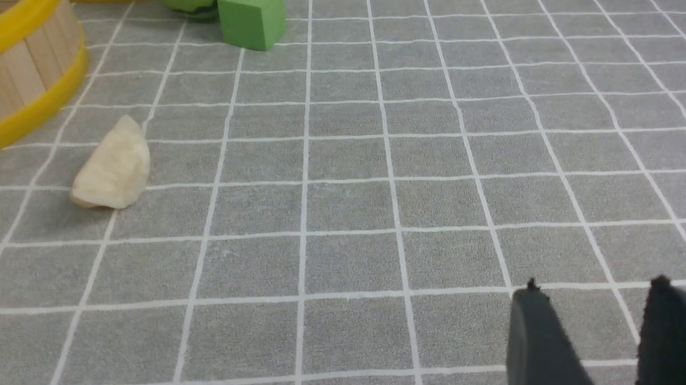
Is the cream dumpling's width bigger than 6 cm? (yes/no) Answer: no
